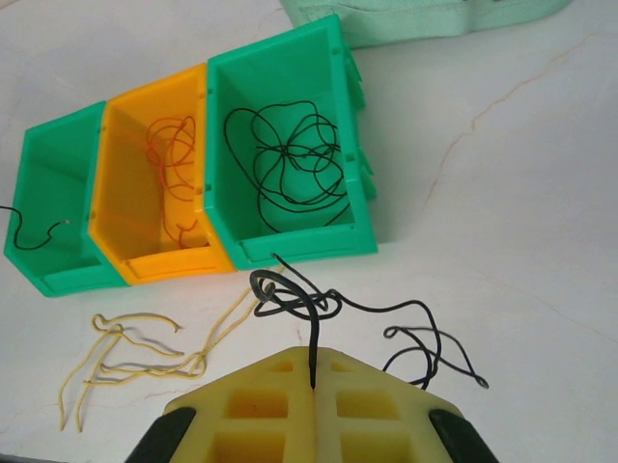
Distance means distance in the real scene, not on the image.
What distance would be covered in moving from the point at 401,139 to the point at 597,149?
141 millimetres

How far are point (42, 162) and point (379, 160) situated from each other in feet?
1.200

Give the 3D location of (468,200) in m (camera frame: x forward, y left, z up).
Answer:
(0.295, -0.126, 0.024)

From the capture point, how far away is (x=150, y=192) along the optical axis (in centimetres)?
39.6

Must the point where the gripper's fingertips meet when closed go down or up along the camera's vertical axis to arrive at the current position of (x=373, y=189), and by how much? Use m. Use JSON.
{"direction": "up", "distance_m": 0.066}

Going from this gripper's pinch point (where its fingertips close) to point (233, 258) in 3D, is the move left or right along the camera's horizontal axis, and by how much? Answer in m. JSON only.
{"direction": "left", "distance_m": 0.062}

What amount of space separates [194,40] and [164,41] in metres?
0.050

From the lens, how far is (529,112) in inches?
11.52

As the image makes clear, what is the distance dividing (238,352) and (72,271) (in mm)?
191

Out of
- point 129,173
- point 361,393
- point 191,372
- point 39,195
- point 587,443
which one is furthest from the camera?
point 39,195

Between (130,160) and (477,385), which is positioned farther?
(130,160)

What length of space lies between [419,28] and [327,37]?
81mm

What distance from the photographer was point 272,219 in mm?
349

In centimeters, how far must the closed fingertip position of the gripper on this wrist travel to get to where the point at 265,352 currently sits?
24.8

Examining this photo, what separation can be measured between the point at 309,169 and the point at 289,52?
0.100m

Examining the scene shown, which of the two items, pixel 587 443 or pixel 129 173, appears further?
pixel 129 173

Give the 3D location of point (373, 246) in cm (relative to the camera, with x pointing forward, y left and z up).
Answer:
(28.0, -4.9, -1.1)

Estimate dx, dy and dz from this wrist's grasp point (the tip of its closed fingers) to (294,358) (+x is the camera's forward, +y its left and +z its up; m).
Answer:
(-0.010, 0.004, 0.006)

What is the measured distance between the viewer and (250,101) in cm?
36.3

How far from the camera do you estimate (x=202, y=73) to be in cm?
32.8

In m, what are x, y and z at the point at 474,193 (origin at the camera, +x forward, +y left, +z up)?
(0.294, -0.130, 0.030)

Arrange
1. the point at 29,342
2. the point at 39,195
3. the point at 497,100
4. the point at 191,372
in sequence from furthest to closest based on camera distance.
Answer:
the point at 29,342, the point at 39,195, the point at 191,372, the point at 497,100

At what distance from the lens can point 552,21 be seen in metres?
0.302

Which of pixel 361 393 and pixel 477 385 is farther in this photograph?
pixel 477 385

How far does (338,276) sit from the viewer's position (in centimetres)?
32.0

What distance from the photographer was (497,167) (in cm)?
29.2

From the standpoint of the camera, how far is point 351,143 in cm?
25.7
